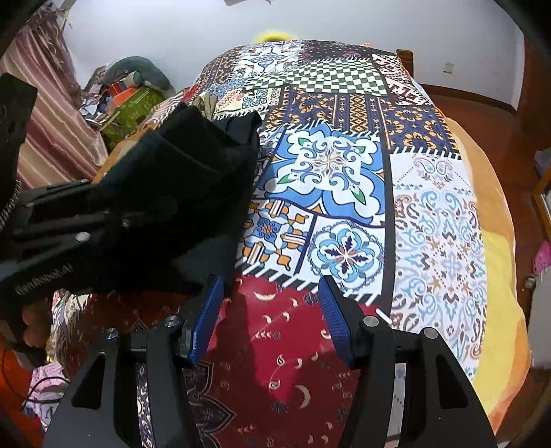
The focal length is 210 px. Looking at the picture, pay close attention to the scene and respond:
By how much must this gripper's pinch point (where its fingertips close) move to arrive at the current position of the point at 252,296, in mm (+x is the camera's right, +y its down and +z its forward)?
(-12, 9, 8)

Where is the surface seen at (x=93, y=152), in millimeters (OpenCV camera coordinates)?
(-1447, -629, 1229)

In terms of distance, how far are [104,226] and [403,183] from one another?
0.806 feet

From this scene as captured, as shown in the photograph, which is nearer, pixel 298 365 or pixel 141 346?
pixel 141 346

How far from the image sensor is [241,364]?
10.4cm

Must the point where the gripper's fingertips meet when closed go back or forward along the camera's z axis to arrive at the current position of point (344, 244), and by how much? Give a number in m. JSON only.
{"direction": "forward", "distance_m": 0.035}

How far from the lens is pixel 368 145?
0.726ft

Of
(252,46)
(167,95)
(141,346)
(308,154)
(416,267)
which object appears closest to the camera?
(141,346)

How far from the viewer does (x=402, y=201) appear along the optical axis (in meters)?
0.17

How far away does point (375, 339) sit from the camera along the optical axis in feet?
0.20

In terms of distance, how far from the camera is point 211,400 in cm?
8.6

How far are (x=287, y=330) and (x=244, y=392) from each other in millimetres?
47

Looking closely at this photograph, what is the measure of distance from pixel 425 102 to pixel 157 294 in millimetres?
426

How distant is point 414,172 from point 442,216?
59mm

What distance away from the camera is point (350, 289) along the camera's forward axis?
0.460 feet

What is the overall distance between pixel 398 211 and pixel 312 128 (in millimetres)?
156

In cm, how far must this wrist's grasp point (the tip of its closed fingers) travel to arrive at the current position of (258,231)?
5.6

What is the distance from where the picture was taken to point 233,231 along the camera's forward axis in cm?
16.2

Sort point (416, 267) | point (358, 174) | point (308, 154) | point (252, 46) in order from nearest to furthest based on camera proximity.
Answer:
point (416, 267) → point (358, 174) → point (308, 154) → point (252, 46)

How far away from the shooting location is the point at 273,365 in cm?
10.6

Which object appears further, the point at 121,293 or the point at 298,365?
the point at 121,293

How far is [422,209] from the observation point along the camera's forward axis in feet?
0.52

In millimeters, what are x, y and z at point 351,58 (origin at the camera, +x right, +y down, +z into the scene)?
(196, -404, 356)

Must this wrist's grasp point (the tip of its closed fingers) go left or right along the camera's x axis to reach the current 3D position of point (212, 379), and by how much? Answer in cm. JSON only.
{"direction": "left", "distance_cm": 3.3}

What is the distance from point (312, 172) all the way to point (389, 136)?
0.383 feet

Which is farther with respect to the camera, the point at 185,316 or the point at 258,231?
the point at 258,231

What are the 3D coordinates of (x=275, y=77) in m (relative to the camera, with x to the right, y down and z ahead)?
(0.012, -0.297, 0.343)
